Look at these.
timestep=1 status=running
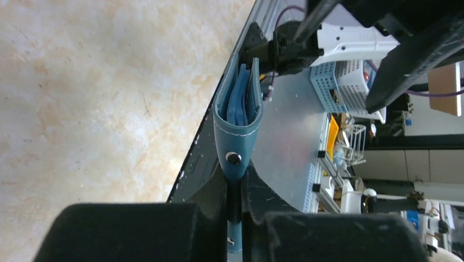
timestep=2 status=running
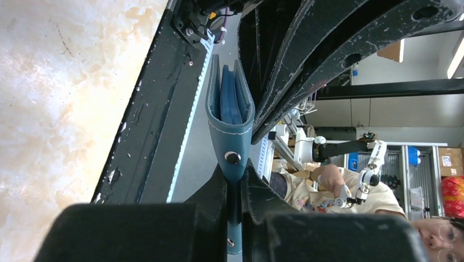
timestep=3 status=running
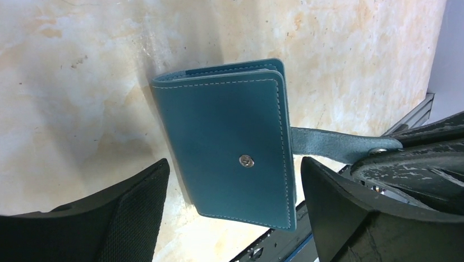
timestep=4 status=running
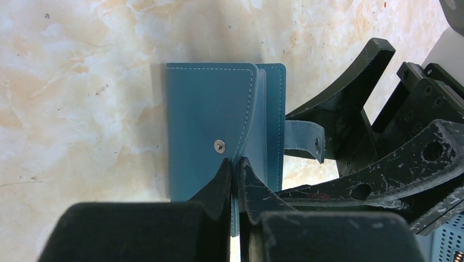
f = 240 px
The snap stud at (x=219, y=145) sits 0.148 m from the camera.
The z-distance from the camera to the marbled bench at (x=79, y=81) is 0.142 m.
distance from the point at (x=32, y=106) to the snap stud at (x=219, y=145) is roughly 0.104 m
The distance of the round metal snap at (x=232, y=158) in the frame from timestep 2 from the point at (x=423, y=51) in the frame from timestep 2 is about 5.067 m.
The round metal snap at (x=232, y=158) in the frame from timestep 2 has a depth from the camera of 0.102 m.
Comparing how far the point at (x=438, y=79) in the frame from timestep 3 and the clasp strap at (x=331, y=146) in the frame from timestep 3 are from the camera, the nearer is the clasp strap at (x=331, y=146) in the frame from timestep 3.
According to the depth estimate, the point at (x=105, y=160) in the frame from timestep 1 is 0.282 m from the camera.
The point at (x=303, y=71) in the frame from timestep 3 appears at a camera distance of 0.237 m.
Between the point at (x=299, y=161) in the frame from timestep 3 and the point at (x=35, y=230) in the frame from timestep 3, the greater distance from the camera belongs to the point at (x=299, y=161) in the frame from timestep 3.
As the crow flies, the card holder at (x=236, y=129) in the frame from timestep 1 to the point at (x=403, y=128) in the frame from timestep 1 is 5.443 m.
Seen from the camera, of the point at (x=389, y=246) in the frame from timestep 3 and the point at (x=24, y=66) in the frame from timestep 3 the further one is the point at (x=24, y=66) in the frame from timestep 3.
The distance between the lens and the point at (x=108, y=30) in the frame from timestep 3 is 0.124 m.
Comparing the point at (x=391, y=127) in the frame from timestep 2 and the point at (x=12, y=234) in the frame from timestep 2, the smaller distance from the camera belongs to the point at (x=12, y=234) in the frame from timestep 2.
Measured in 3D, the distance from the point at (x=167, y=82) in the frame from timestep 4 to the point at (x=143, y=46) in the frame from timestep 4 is 0.027 m.
